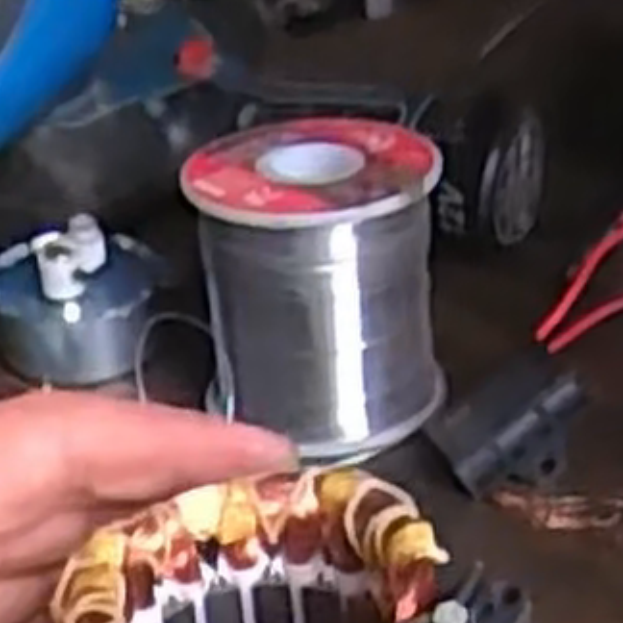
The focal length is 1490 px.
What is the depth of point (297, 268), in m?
0.350
